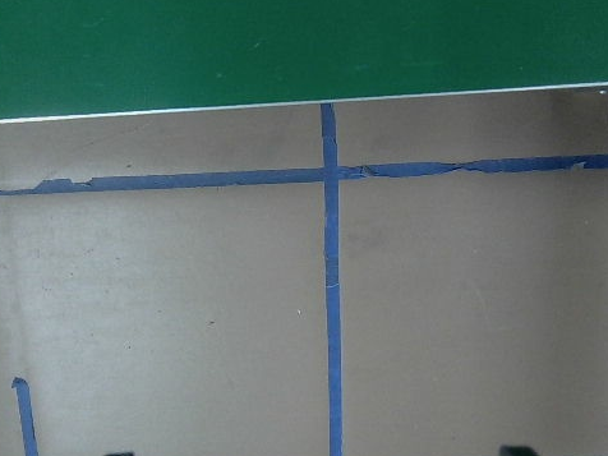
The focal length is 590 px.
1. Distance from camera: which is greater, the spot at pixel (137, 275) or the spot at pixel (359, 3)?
the spot at pixel (137, 275)
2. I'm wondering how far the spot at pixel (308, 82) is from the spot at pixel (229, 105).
4.9 centimetres
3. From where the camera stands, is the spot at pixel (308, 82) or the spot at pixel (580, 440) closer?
the spot at pixel (308, 82)
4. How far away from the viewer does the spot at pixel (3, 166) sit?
42.4 centimetres
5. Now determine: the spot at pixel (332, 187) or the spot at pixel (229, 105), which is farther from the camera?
the spot at pixel (332, 187)
